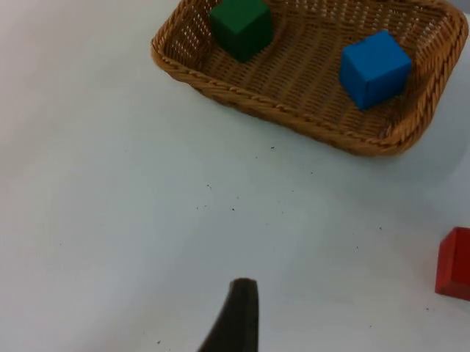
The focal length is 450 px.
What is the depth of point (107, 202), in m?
0.49
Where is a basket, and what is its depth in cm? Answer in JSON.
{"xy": [288, 86], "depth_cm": 50.9}
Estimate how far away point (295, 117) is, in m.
0.43
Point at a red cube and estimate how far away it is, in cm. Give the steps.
Pixel: (452, 276)
Edges: (452, 229), (452, 296)
Apparent size = 296 − 229 = 67 px
Actual size ≈ 5.9 cm
Distance = focal length × actual size / apparent size = 450 × 5.9 / 67 = 39.6 cm
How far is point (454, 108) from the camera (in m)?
0.48
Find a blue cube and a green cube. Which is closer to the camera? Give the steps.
Blue cube: at (376, 66), depth ≈ 44.2 cm
Green cube: at (240, 22), depth ≈ 48.8 cm
Depths: 44.2 < 48.8
Answer: blue cube
